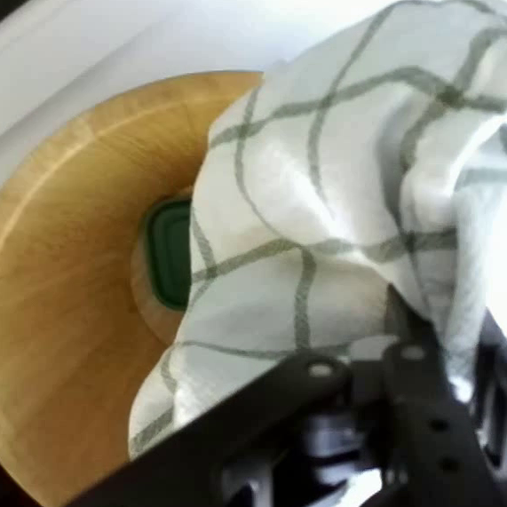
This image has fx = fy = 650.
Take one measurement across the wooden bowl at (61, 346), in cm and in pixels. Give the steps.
True size ≈ 23.3 cm
Opposite edges: (10, 474), (140, 87)
Size in pixels = √((140 − 10)² + (474 − 87)²) = 408 px
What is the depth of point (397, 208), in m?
0.15
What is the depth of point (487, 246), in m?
0.14
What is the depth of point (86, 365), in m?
0.45
